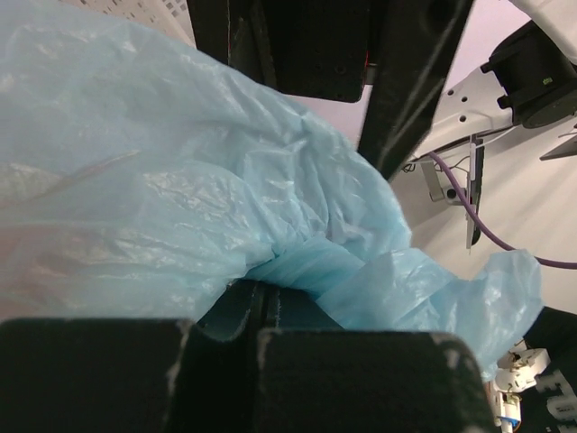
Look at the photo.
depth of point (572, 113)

37.3 centimetres

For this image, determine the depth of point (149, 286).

8.2 centimetres

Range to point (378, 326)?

9.0 centimetres

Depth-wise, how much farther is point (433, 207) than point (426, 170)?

27.2 centimetres

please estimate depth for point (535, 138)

98.5 centimetres

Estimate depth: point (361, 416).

3.0 centimetres

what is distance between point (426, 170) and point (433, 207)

31.2 centimetres

